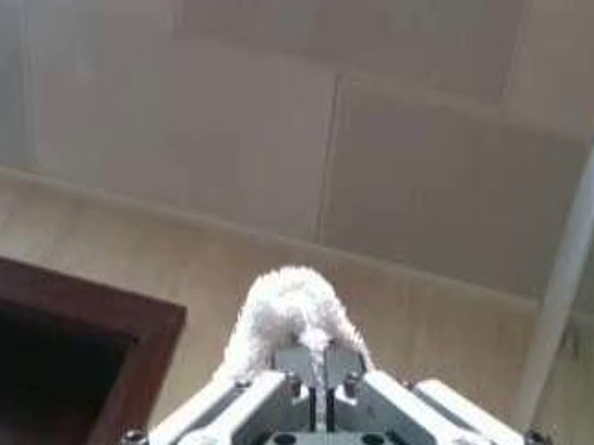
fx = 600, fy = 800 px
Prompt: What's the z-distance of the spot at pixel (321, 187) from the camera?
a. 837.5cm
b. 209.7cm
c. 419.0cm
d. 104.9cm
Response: d

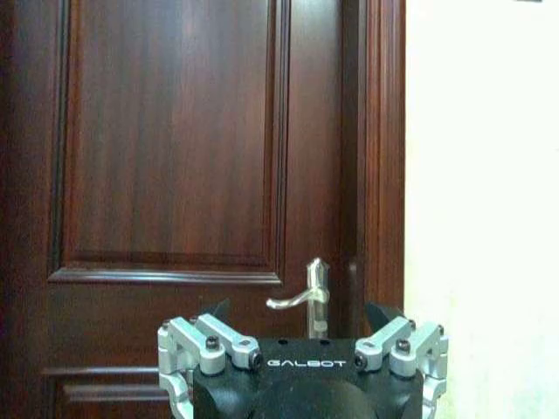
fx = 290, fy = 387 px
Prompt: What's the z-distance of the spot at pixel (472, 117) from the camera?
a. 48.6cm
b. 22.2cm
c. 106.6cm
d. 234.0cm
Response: a

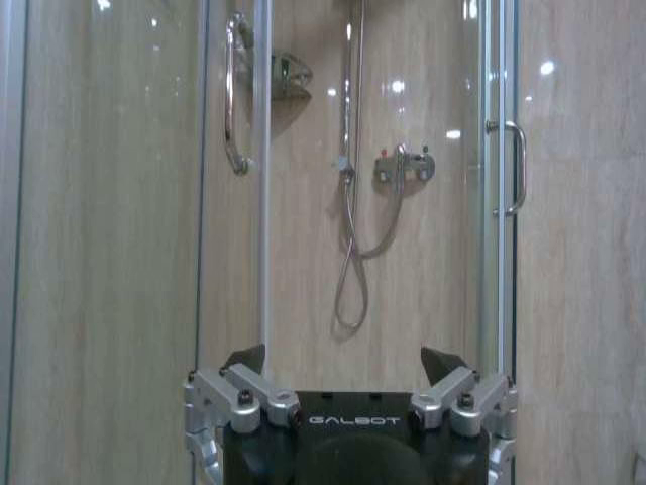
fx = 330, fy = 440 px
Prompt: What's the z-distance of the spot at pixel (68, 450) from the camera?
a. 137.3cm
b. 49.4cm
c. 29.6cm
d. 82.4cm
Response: b

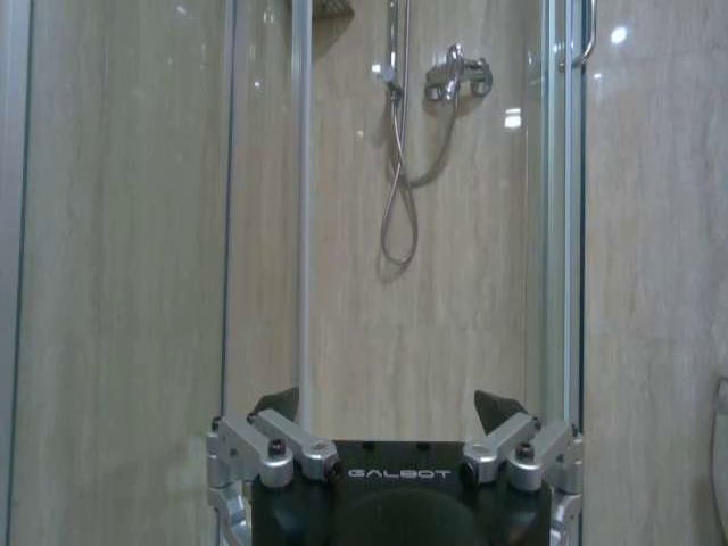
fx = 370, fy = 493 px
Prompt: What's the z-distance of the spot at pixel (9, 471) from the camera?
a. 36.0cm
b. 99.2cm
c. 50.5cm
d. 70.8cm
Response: c

